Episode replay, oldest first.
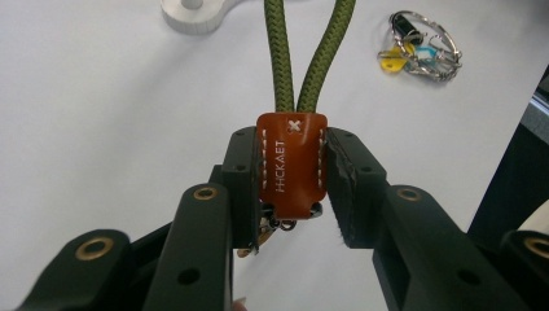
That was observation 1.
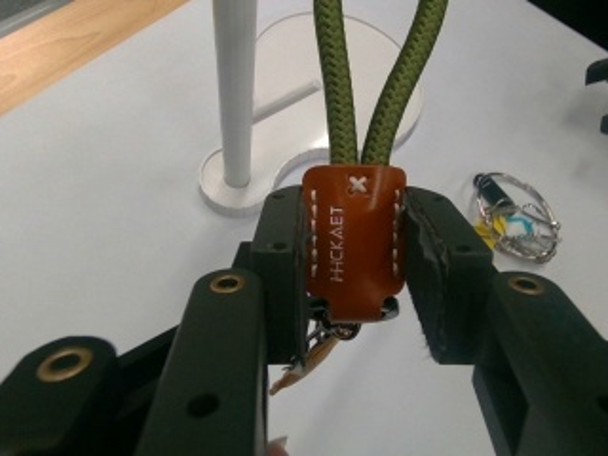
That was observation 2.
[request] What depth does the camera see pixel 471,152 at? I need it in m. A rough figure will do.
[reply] Approximately 0.39 m.
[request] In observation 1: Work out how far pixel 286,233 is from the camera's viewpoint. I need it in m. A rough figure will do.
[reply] Approximately 0.22 m.
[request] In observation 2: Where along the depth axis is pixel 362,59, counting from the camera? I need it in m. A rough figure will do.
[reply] Approximately 0.40 m.
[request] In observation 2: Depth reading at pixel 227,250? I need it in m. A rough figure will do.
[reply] Approximately 0.31 m.
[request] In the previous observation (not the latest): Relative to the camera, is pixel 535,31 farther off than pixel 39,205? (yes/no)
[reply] Yes.
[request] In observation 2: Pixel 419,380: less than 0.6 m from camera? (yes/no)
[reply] Yes.
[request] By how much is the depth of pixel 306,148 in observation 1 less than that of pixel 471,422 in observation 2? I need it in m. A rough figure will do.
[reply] 0.18 m.
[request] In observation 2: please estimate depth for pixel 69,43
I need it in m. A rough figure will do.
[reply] Approximately 0.40 m.
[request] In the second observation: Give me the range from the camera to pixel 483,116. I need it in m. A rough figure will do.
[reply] Approximately 0.41 m.
